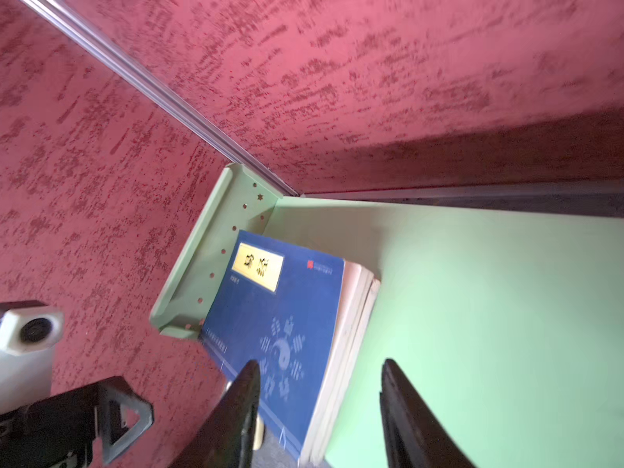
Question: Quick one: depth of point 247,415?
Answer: 81 mm.

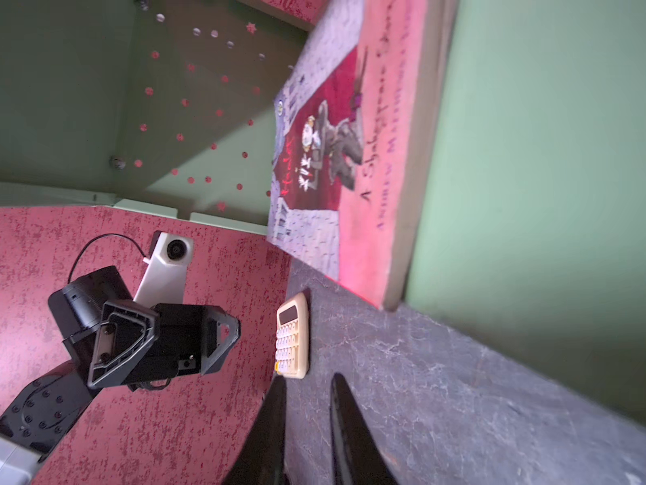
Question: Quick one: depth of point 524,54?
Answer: 65 mm.

